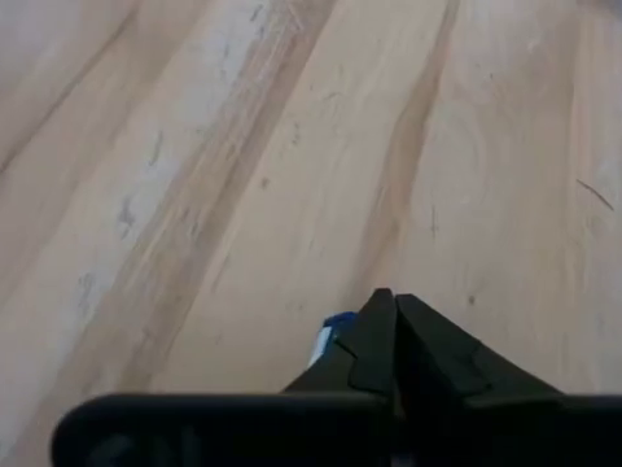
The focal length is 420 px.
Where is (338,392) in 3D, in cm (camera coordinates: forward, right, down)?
(5.7, 0.4, 2.2)

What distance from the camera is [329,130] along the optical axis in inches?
4.87

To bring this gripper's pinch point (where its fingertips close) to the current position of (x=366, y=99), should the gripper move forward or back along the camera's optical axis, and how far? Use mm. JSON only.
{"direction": "forward", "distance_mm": 20}

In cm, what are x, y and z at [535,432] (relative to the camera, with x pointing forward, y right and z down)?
(3.7, 2.1, 1.9)

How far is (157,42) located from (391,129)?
7.7 centimetres

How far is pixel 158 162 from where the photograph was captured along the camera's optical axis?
11.9 cm

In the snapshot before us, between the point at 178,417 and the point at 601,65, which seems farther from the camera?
the point at 601,65

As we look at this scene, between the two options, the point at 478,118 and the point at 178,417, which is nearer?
the point at 178,417

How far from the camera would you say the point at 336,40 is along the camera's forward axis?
13.4 centimetres

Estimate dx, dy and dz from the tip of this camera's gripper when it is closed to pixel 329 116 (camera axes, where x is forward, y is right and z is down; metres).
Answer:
(0.018, -0.015, -0.054)

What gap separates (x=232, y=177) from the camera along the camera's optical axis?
0.388ft

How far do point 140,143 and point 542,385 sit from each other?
0.371 ft

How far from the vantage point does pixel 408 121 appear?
125 mm

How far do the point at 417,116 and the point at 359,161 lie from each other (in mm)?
25

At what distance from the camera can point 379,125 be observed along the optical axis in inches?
4.92

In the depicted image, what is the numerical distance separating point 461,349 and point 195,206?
0.078 metres

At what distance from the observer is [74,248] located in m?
0.111

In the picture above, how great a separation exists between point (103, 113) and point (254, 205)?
0.052m

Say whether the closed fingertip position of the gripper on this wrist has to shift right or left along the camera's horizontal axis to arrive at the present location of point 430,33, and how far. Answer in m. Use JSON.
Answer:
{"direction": "right", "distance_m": 0.019}

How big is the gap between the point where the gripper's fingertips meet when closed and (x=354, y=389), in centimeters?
5.2

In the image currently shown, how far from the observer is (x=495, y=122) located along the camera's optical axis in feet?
0.412

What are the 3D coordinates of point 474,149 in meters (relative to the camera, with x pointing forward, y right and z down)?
(0.122, 0.050, -0.025)

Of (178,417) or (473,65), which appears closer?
(178,417)

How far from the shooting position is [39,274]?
109 millimetres

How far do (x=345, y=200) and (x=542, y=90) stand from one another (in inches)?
3.03
